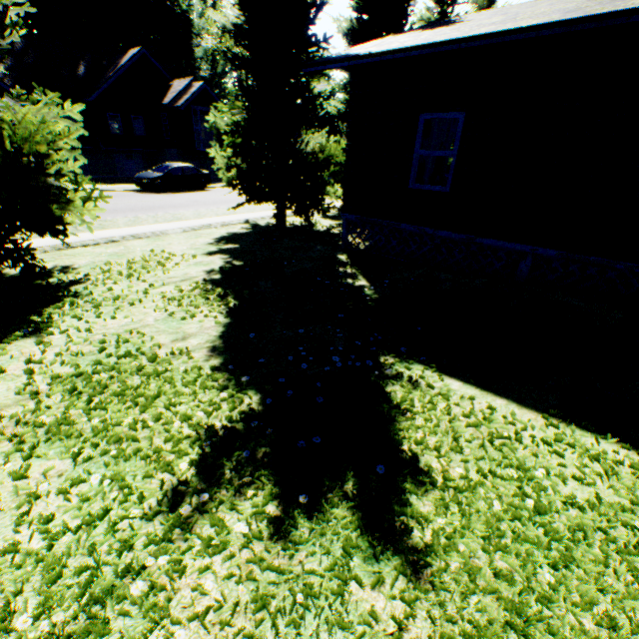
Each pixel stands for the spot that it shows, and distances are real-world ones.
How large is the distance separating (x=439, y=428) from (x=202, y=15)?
357ft

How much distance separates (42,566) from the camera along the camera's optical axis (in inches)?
85.7

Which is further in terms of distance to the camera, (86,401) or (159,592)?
(86,401)

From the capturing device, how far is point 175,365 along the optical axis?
4.23m

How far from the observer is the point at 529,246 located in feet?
22.3

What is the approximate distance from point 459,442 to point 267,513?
2065mm

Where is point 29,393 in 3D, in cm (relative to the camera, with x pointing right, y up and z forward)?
(-333, -85, 366)

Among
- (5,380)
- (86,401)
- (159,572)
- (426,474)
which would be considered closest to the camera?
(159,572)

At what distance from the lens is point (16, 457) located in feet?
9.81

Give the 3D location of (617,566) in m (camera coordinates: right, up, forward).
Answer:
(2.20, -1.83, 2.36)

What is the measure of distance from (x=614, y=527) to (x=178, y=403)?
4.23 metres

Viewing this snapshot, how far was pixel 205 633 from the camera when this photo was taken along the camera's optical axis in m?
1.96

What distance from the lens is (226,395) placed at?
3799mm

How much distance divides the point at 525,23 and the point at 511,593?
296 inches

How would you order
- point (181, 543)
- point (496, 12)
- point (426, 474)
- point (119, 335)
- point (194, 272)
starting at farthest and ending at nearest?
1. point (496, 12)
2. point (194, 272)
3. point (119, 335)
4. point (426, 474)
5. point (181, 543)

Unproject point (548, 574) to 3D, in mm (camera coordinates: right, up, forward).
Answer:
(1611, -1793, 2246)

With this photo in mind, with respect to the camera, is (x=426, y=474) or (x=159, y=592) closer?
(x=159, y=592)

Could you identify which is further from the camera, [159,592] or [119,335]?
[119,335]

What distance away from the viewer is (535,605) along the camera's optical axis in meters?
2.14

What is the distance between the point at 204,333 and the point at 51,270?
14.3 ft

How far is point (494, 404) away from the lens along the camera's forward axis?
3.87m

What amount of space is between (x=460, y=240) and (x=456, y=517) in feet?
21.9

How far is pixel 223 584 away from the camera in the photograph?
218 centimetres
